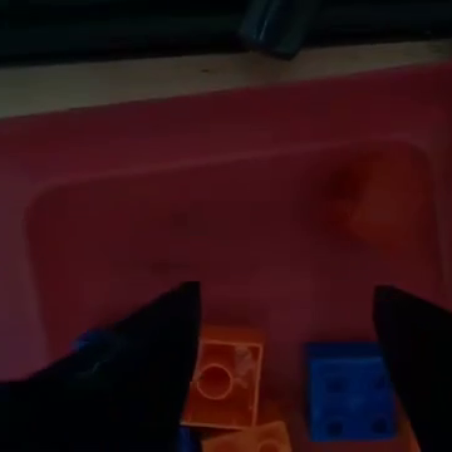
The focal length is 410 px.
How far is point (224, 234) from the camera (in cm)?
16.7
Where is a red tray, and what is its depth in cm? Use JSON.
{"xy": [30, 220], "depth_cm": 16.5}
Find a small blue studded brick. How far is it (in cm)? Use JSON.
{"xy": [352, 394], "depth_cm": 15.2}
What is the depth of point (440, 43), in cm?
16.4
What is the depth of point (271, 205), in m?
0.167
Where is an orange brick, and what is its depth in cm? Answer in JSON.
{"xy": [222, 389], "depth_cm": 14.4}
